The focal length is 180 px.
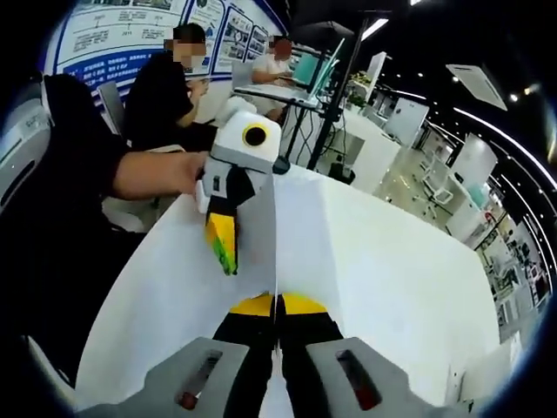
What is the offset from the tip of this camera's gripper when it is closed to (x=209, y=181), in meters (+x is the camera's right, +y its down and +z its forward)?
(-0.082, -0.087, 0.051)

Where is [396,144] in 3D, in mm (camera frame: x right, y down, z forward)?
(1165, -656, 1440)

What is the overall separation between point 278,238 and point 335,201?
176 millimetres

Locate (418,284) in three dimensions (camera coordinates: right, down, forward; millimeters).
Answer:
(281, 145, 266)

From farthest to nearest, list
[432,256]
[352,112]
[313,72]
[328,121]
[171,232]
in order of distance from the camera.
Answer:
[352,112], [313,72], [328,121], [432,256], [171,232]

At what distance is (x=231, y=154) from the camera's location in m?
0.190

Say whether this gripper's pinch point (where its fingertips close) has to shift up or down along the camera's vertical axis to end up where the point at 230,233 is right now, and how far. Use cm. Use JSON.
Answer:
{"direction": "up", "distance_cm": 3.6}

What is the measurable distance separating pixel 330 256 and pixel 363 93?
3.231 meters

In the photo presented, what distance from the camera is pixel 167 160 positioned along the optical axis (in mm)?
270

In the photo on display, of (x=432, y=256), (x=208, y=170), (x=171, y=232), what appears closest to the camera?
(x=208, y=170)

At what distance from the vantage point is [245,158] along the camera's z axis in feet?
0.643

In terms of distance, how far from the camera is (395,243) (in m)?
0.336

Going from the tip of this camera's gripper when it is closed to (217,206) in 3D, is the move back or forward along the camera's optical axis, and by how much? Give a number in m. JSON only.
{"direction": "forward", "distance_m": 0.036}

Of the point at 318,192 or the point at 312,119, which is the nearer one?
the point at 318,192

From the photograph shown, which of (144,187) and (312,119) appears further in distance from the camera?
(312,119)

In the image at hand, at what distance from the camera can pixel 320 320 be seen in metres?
0.077

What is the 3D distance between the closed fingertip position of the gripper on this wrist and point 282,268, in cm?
11.0

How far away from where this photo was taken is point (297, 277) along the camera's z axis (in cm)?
23.1

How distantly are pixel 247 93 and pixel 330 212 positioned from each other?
1.467 feet

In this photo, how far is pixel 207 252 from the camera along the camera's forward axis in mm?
221

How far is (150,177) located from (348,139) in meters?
1.942

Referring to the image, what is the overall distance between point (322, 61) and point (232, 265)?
1.493 m

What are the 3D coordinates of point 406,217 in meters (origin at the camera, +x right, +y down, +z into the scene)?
(0.372, 0.016, 0.434)

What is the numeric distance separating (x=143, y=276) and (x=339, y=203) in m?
0.379

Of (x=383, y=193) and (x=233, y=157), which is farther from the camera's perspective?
(x=383, y=193)

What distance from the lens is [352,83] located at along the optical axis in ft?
7.667

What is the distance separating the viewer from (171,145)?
2.372 feet
